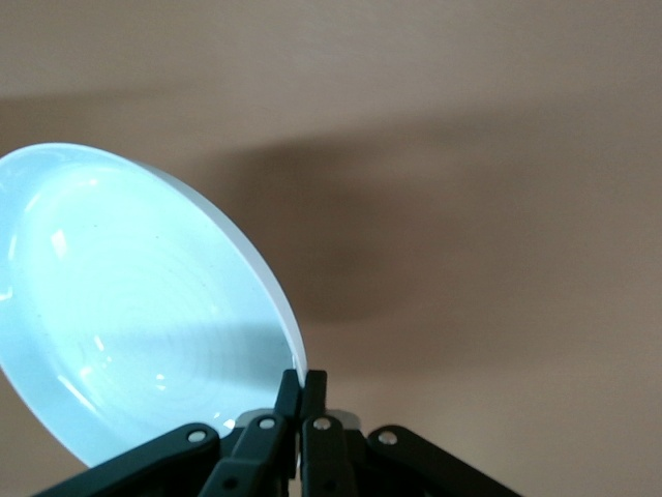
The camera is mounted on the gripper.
Input: Is the point at (314,244) located more distant from the camera compared to the plate at (125,311)?
Output: Yes
Input: How far from the camera would you say the point at (369,112) is in millimeters? Digits only.
Output: 364
Input: I'd like the distance from the camera to the point at (43,315). In millimeters, please. Digits only.
Output: 199
Input: depth of the point at (498,245)
In millimeters, please. Digits only.
Output: 405
Input: Could you tell me how far apart the plate at (125,311) and the point at (369,112) really are in millimeters? Digits only.
Output: 268
Input: Estimate the camera's range to the point at (270,228). In millimeters, please. Digits only.
Output: 415
Input: Where along the depth axis is the point at (510,374), counting from the camera in millimeters? Digits only.
Output: 466
